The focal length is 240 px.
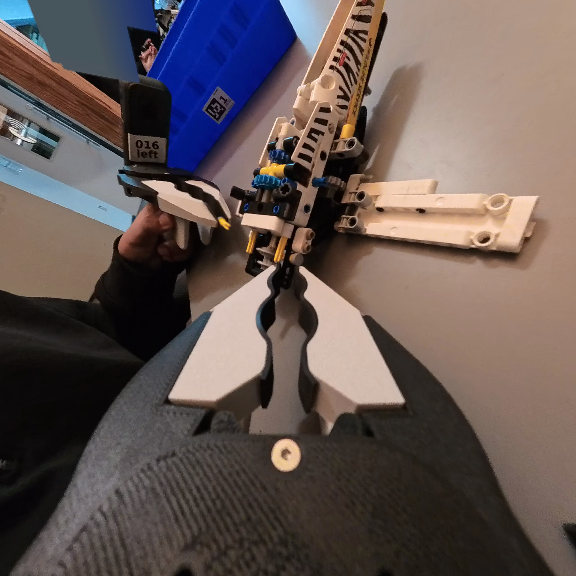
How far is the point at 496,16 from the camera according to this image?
0.468 feet

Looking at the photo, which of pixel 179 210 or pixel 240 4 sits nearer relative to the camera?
pixel 179 210

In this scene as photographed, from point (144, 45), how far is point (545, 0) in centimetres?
185.6

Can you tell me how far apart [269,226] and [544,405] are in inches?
5.48

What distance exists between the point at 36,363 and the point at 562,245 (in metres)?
0.375

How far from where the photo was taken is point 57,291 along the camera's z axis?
3313 millimetres

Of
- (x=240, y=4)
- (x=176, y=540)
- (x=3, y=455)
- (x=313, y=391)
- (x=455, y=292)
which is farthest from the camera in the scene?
(x=240, y=4)

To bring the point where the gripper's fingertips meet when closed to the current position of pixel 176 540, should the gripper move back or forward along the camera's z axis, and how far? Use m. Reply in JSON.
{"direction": "back", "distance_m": 0.113}

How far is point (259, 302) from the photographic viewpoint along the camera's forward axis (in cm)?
10.0

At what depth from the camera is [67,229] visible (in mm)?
3348

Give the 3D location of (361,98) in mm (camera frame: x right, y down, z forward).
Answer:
(46, -118, 150)

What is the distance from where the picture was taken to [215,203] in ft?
0.720

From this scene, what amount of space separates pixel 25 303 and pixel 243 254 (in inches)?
10.21

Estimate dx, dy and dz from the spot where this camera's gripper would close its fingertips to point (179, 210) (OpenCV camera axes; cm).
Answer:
(-9.6, -5.4, 6.1)

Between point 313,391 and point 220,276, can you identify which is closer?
point 313,391

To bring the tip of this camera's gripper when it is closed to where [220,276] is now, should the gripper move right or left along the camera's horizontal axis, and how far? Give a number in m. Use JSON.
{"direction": "left", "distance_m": 0.074}

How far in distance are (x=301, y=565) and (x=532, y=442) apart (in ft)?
0.322

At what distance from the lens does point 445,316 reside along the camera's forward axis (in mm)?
115

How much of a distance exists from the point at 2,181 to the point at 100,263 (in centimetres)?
129.7

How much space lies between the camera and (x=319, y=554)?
0.125 ft

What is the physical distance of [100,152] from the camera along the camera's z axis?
3.832m

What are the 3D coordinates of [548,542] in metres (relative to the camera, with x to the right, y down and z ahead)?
(0.083, 0.081, 0.077)

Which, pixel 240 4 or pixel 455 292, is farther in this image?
pixel 240 4

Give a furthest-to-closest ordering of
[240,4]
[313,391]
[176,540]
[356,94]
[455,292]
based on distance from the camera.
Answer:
[240,4]
[356,94]
[455,292]
[313,391]
[176,540]

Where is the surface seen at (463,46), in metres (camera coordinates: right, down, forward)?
(0.109, -0.151, 0.151)

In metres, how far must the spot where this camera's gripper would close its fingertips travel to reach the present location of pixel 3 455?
0.252

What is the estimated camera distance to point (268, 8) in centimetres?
28.1
